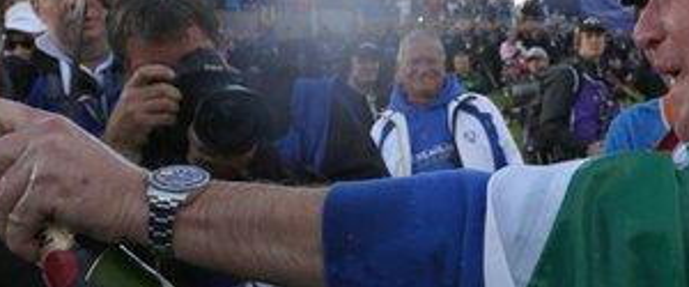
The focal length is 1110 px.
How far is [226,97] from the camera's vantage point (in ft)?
7.97

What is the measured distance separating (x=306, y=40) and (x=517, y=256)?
1024 inches

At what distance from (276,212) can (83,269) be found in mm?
307

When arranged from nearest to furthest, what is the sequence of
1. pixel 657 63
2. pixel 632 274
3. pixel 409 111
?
1. pixel 632 274
2. pixel 657 63
3. pixel 409 111

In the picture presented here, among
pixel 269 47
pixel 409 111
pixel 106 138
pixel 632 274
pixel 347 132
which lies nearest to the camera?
pixel 632 274

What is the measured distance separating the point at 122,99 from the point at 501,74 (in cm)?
2692

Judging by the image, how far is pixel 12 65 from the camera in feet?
11.8

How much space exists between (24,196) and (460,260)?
0.64 m

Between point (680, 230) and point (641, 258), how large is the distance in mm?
61

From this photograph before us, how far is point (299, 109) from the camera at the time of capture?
3.35 meters

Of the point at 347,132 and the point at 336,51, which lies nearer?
the point at 347,132

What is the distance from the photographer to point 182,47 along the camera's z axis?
9.05 ft

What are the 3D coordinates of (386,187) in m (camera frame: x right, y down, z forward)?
(0.06, 0.06, 1.59)

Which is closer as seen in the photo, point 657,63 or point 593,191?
point 593,191

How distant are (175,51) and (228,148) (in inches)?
16.7

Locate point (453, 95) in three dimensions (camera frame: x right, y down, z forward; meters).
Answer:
(0.65, -0.29, 6.74)

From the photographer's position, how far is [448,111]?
6534 millimetres

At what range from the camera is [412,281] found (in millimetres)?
1544

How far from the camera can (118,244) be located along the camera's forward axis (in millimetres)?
1685

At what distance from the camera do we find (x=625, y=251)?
4.67 feet

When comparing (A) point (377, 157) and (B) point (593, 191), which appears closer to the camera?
(B) point (593, 191)

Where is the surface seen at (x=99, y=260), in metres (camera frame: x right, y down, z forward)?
(-0.37, 0.18, 1.67)

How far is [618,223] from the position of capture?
4.73ft
